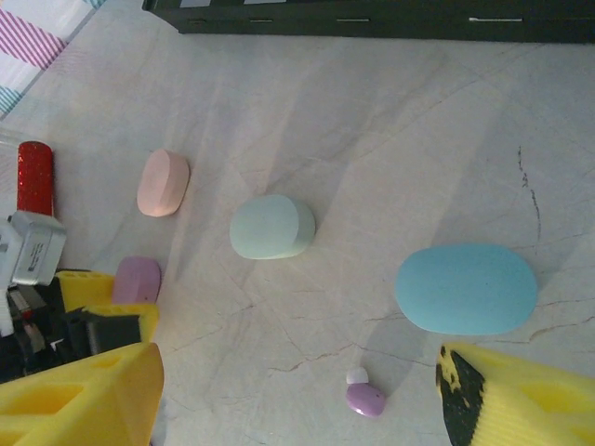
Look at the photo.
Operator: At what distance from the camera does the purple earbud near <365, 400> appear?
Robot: 194 millimeters
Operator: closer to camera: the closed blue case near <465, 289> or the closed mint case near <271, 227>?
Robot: the closed blue case
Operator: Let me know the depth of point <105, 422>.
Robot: 68 millimeters
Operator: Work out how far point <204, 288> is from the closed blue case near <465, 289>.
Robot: 204 millimeters
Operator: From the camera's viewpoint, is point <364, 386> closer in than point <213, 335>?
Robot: yes
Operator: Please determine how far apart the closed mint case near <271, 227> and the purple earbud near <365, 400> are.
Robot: 112 millimeters
